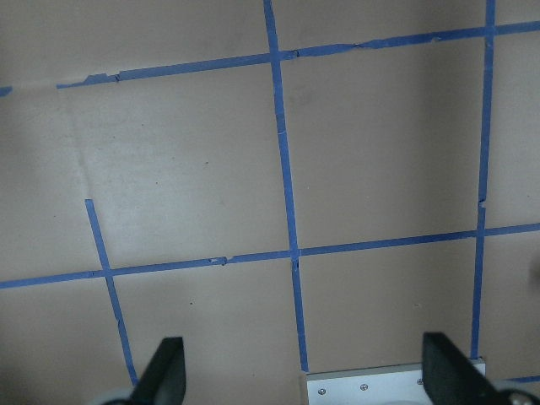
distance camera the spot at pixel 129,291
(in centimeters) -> 52.1 centimeters.
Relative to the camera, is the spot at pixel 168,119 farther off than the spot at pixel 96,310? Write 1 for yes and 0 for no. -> 0
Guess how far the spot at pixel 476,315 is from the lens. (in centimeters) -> 53.3 centimeters.
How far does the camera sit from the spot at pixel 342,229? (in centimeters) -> 49.6 centimeters.
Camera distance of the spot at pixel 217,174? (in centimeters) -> 47.4 centimeters.
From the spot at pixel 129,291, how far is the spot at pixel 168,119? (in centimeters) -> 23.5 centimeters.
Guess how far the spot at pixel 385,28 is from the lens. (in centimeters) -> 42.6 centimeters.
